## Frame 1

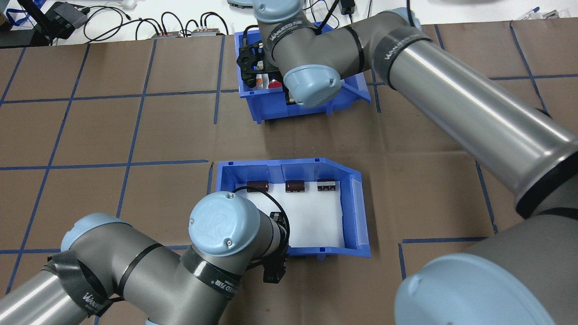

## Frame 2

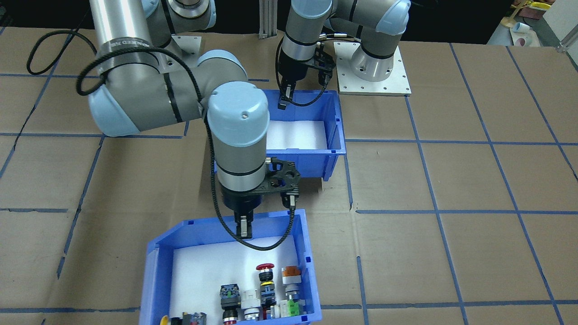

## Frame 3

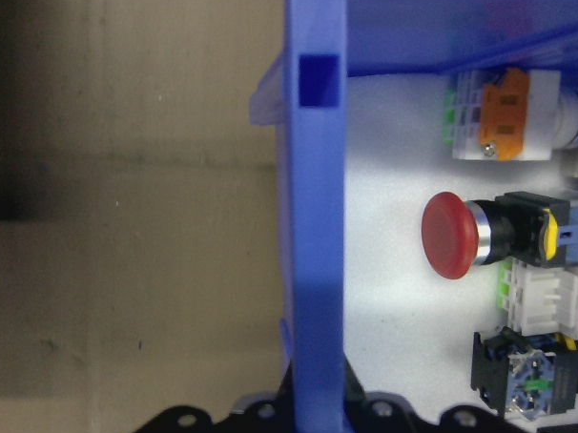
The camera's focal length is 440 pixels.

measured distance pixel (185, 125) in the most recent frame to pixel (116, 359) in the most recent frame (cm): 17
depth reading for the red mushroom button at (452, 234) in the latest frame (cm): 23
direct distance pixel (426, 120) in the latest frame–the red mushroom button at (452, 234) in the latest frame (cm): 7
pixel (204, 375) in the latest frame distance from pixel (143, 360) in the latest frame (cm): 4
